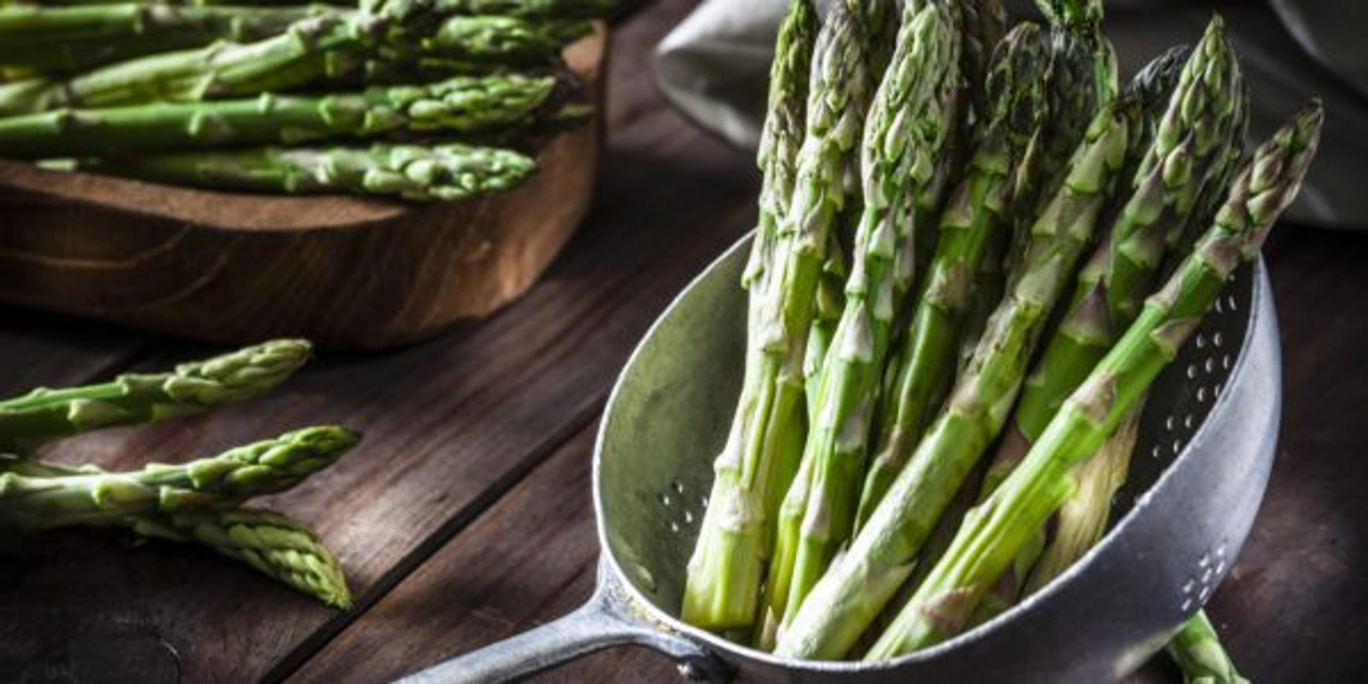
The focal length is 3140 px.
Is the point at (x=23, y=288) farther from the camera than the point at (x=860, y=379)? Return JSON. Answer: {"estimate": true}
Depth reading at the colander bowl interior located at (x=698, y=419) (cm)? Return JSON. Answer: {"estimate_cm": 88.4}
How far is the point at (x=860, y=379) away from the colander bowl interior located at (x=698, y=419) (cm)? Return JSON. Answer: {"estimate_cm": 7.4}
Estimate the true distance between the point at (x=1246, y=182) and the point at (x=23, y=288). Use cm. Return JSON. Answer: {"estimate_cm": 42.7}
